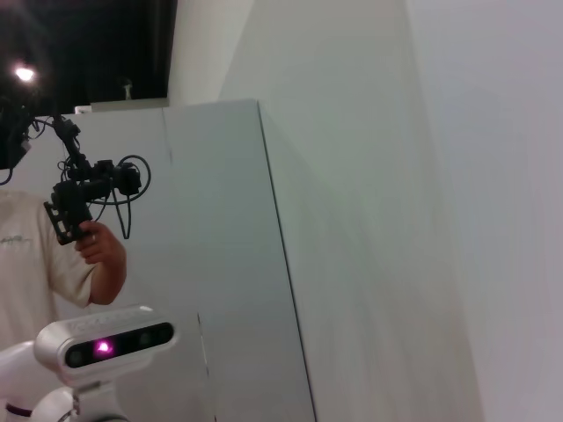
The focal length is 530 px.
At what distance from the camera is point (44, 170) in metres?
1.555

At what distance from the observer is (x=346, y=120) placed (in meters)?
1.270

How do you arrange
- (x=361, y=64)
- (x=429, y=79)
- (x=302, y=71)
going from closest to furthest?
(x=429, y=79) < (x=361, y=64) < (x=302, y=71)

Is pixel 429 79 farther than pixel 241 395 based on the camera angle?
No

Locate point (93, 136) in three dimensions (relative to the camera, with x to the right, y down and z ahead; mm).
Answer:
(-588, -231, 1629)

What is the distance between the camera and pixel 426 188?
3.321 feet

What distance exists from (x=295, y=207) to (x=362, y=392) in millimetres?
564

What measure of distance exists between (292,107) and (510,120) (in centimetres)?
101.0

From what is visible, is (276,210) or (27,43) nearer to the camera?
(276,210)

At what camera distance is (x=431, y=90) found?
729 millimetres

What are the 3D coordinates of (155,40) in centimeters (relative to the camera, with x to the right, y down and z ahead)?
(-90.7, -118.9, 368.8)

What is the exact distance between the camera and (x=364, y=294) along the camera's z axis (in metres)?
1.298

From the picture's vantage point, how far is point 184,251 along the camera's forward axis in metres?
1.654

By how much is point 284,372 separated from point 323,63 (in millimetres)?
951

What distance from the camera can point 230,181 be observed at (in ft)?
5.651

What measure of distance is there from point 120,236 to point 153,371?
1.366 ft

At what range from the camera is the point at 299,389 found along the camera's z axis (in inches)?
66.64
